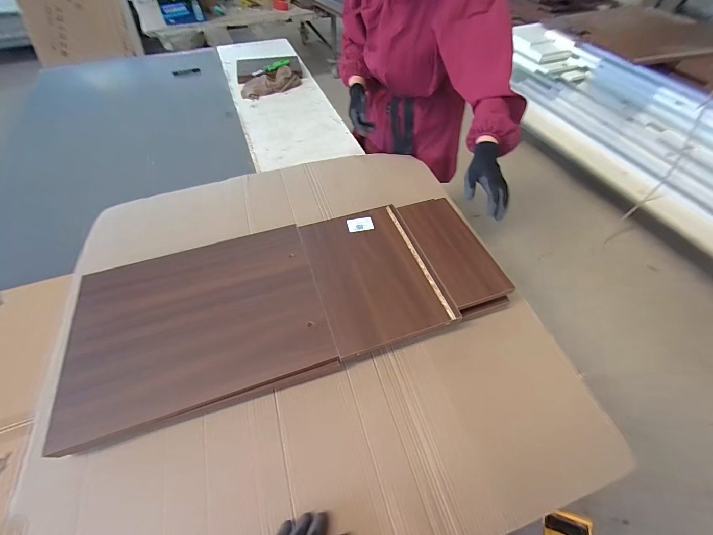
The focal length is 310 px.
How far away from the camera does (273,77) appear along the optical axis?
1.50 meters

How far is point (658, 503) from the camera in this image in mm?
1125

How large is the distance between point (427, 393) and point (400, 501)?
169mm

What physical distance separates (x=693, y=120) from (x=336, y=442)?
2.12m

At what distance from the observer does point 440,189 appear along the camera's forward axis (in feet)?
3.02

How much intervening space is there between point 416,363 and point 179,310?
47.7 cm

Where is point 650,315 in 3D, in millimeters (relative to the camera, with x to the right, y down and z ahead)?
(1579, 257, 1657)

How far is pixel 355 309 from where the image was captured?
0.61 m

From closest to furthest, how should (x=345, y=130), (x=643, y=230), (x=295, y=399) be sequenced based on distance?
1. (x=295, y=399)
2. (x=345, y=130)
3. (x=643, y=230)

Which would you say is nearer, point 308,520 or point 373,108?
point 308,520

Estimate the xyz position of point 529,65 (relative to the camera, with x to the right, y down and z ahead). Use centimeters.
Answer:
(113.2, -132.8, 202.9)

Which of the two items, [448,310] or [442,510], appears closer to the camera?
[442,510]

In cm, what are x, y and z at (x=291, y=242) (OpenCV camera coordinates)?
(-15.2, -5.9, 72.4)

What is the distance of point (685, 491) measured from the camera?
112.0 cm

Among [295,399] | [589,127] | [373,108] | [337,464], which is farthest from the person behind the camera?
[589,127]

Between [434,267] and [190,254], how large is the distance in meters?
0.54

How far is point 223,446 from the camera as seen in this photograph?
51.6 centimetres

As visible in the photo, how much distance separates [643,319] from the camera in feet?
5.48

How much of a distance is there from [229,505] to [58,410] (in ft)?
1.02

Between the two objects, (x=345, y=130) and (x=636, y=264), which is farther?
(x=636, y=264)

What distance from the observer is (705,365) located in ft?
4.76

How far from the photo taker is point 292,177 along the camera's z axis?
0.96 m

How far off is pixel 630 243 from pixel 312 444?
6.916 feet
